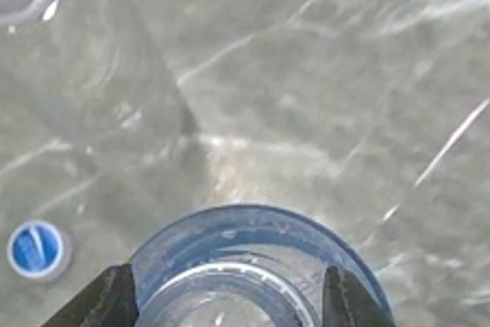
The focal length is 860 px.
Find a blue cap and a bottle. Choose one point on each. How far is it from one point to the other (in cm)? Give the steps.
Blue cap: at (40, 253), depth: about 44.1 cm
Bottle: at (75, 49), depth: about 30.3 cm
Difference across the image: about 9.6 cm
Depth difference = 44.1 - 30.3 = 13.8 cm
Distance = sqrt(difference across the image^2 + depth difference^2) = sqrt(9.6^2 + 13.8^2) = 16.8 cm
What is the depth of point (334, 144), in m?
0.459
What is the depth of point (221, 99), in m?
0.468
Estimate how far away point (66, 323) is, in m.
0.114
